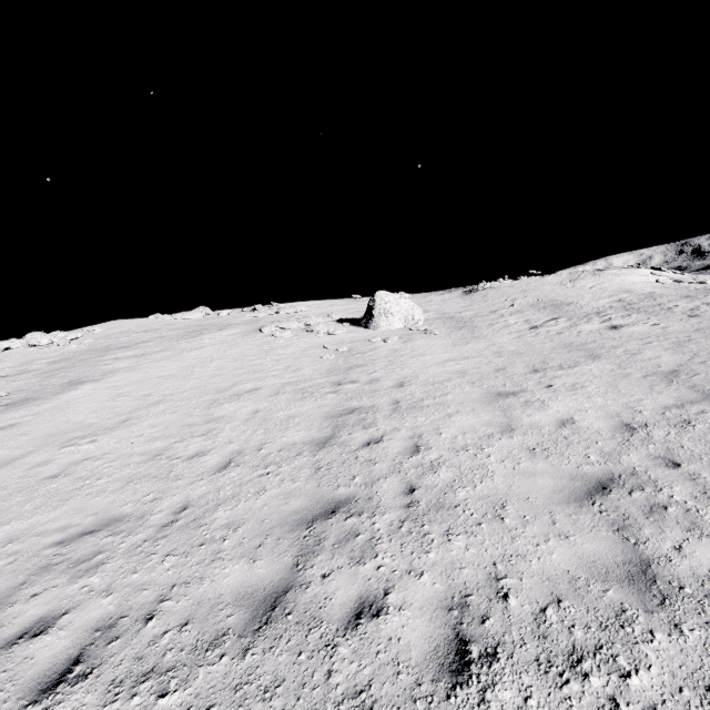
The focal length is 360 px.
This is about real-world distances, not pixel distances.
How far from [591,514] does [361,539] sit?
3.17m

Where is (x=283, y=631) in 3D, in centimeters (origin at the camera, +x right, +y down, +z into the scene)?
(-77, 299, 383)

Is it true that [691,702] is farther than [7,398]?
No

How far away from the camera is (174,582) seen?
15.6ft

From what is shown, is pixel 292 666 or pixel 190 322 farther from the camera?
pixel 190 322

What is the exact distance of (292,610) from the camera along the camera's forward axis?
161 inches

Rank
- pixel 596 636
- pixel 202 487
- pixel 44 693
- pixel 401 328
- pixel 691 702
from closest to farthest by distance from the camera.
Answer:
pixel 691 702
pixel 596 636
pixel 44 693
pixel 202 487
pixel 401 328

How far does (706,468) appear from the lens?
5340 mm

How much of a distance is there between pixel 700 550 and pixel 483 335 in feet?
43.6

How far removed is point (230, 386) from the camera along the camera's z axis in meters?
13.0

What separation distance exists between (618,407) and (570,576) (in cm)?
529

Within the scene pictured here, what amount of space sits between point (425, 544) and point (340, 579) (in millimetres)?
1214

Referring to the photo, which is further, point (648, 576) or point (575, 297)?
point (575, 297)

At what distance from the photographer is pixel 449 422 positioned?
27.5ft

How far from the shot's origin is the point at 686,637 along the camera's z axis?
3143 mm

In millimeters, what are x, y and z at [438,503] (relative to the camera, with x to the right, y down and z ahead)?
(1318, 2330, 5586)

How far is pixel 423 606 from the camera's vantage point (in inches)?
152

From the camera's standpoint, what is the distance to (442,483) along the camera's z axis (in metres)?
6.09

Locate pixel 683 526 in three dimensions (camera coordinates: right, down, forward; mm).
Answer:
(4032, 2101, 4352)

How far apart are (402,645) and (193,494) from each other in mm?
4963

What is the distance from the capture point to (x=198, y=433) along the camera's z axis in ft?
31.6

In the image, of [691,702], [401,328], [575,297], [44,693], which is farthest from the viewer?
[575,297]

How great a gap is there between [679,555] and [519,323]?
15821 millimetres
